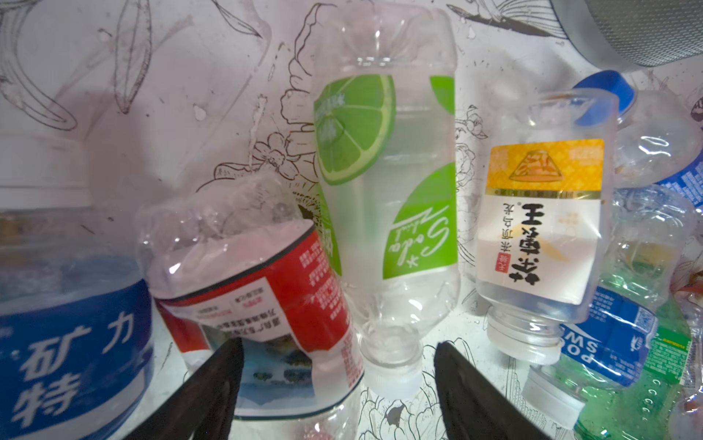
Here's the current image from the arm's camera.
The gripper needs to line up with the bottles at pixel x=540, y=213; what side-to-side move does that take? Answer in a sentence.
To line the gripper up with the bottles at pixel x=540, y=213, it needs to move 116 millimeters to the right.
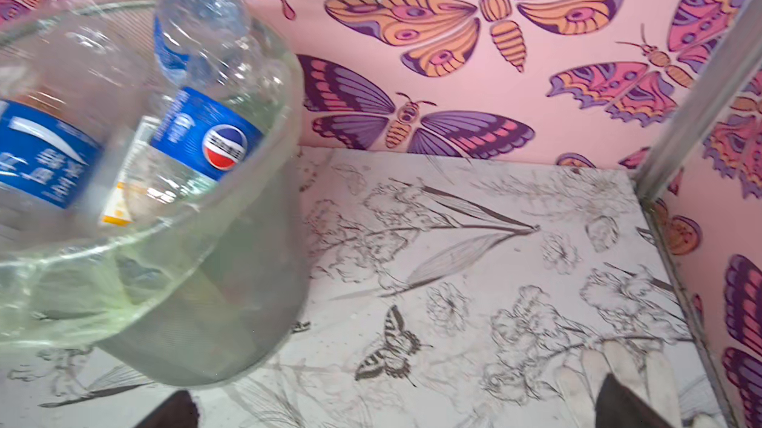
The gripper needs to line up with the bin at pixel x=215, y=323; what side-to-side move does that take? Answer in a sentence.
To line the gripper up with the bin at pixel x=215, y=323, it needs to move 155 millimeters to the left.
